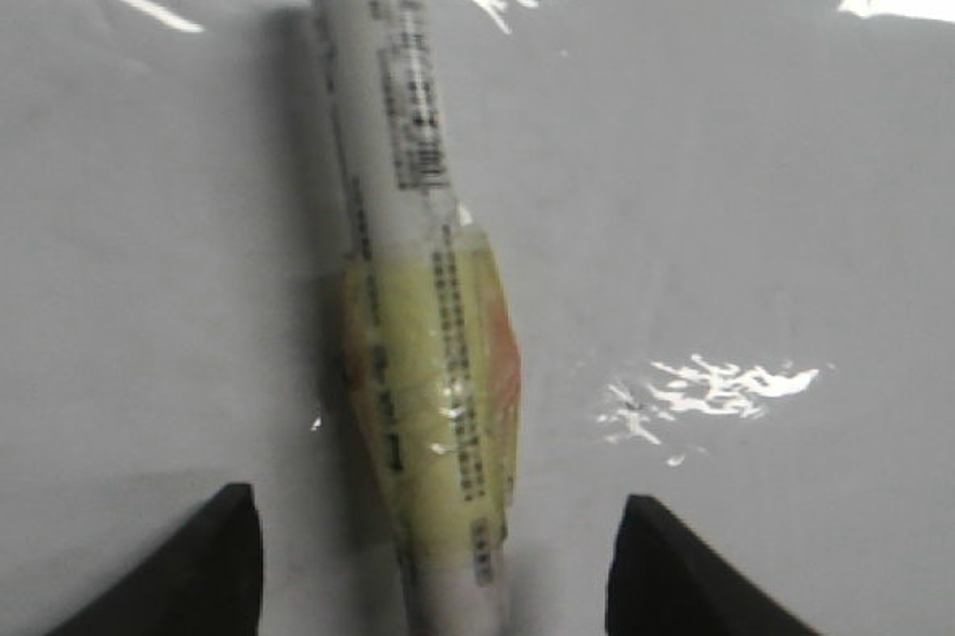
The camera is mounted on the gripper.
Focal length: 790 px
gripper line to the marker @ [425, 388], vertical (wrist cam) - Up by 1.1 inches
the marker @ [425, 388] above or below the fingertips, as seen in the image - Above
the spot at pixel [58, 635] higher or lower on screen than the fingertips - Lower
